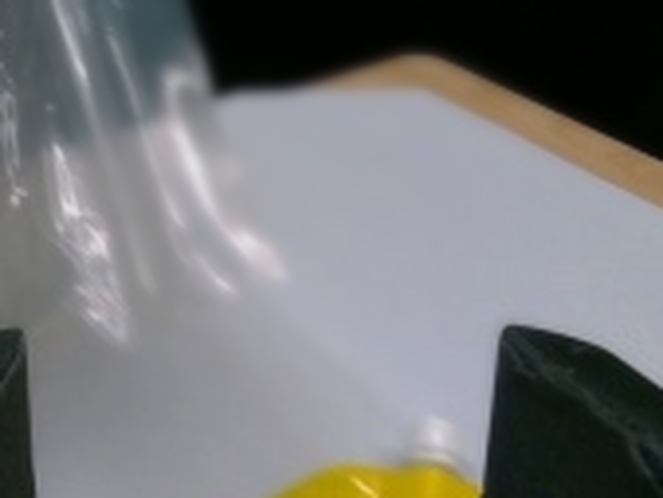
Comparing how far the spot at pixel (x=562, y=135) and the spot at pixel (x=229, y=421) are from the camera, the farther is the spot at pixel (x=562, y=135).
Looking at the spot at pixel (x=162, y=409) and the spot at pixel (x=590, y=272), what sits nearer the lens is the spot at pixel (x=162, y=409).
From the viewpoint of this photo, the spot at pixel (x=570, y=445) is 9 cm away.
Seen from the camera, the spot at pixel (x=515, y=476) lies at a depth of 10 cm.
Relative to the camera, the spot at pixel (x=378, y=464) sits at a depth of 34 cm.
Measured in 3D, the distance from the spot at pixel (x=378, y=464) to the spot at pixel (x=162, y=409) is 9 cm.
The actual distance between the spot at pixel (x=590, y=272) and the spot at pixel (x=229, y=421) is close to 20 cm.
